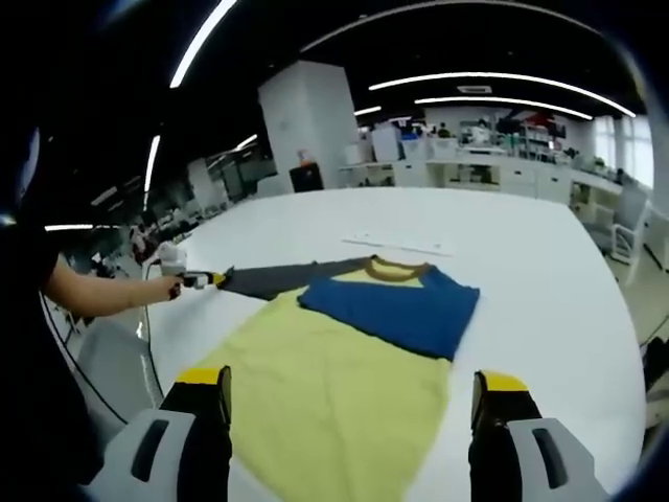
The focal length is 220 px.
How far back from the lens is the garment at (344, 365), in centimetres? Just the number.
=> 26.9
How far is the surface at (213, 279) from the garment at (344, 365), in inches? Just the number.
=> 15.9
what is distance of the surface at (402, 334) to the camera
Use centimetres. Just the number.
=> 29.0
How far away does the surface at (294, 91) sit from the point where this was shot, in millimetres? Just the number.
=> 2253
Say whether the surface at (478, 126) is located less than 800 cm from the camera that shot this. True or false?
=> True
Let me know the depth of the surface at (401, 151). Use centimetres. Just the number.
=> 223.7
